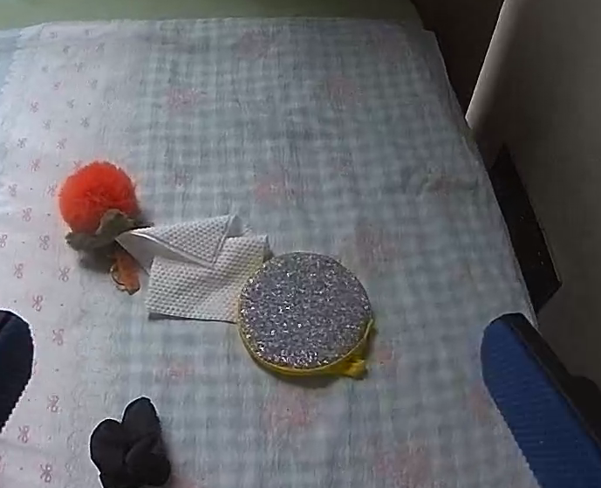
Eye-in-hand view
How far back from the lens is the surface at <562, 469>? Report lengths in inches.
About 3.3 inches.
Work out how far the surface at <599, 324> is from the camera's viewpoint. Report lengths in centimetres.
About 57.5 centimetres.
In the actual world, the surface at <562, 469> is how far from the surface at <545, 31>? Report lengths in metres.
About 0.693 metres.
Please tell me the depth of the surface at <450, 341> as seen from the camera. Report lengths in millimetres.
About 439 millimetres.
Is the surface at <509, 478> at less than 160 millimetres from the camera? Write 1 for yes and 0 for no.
0
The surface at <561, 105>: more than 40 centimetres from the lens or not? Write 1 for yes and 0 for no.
1
